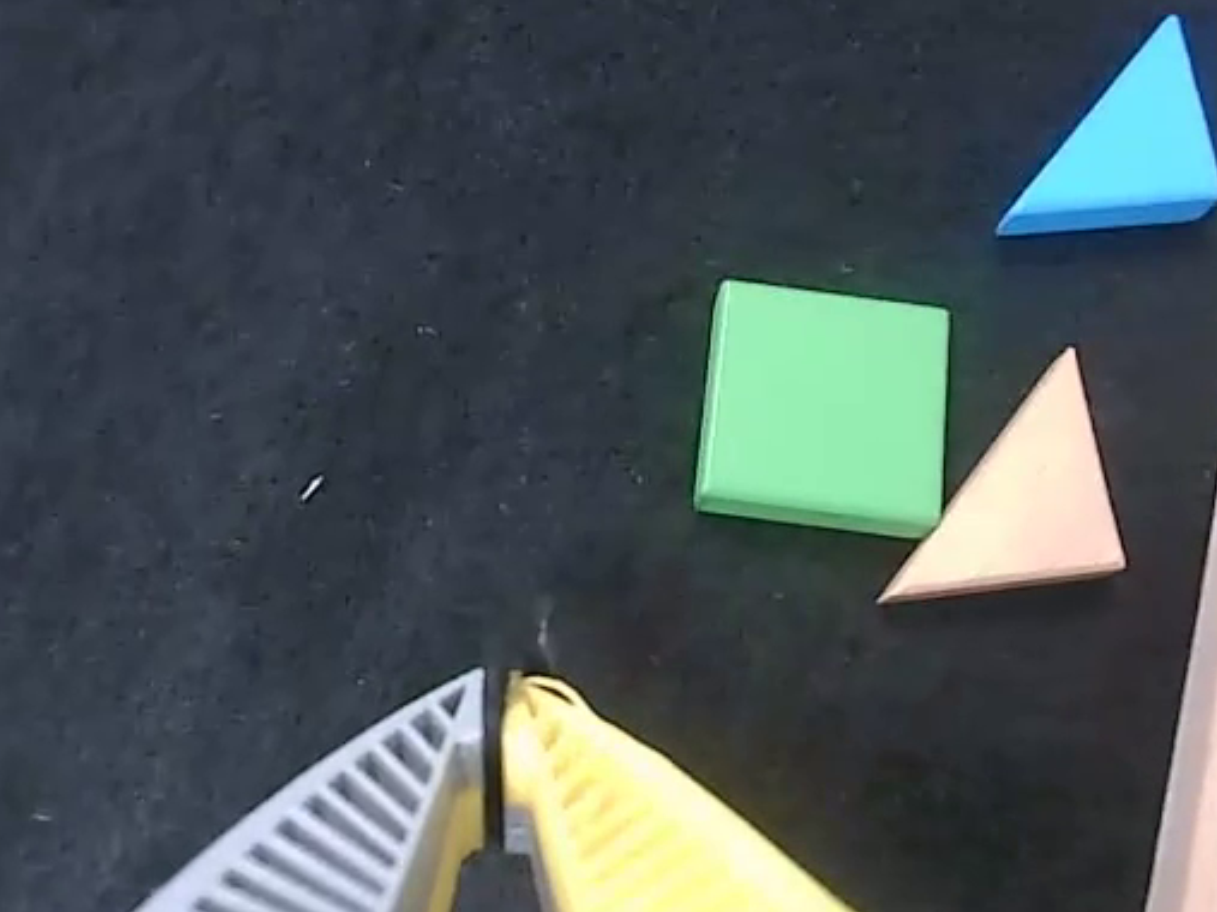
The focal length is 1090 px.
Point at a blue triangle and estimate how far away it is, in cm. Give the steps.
Location: (1126, 152)
Edge pixels: (1080, 120), (1199, 217)
Span in the image = √((1199 - 1080)² + (217 - 120)²) = 154 px
Physical span ≈ 2.4 cm
Distance = focal length × physical span / span in the image = 1090 × 2.4 / 154 = 17.0 cm
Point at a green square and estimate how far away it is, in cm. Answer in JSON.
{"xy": [822, 406], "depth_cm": 15.9}
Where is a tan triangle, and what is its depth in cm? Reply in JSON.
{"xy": [1021, 490], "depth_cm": 15.8}
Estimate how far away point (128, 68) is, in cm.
18.5
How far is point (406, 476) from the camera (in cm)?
16.7
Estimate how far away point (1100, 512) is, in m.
0.16
